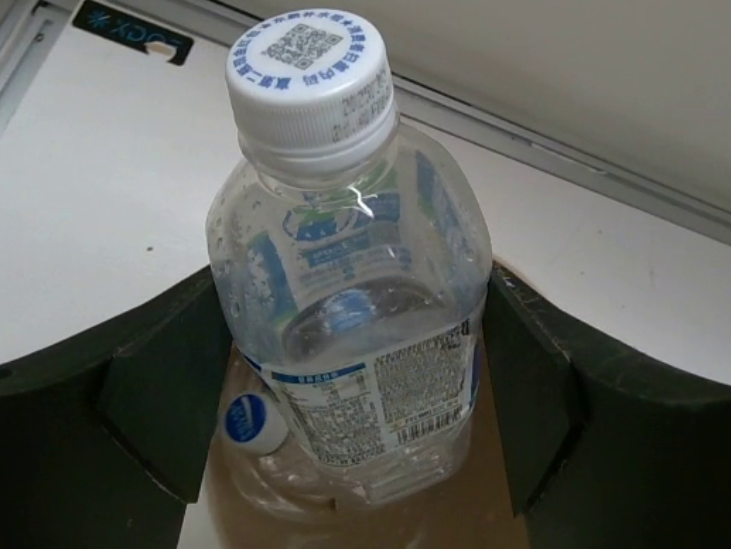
Jaw opening for the white cap at (308, 78)? 1.2 inches
Measure how far the labelled bottle at (349, 238) and the white cap at (308, 78) are from each other. 1.4 inches
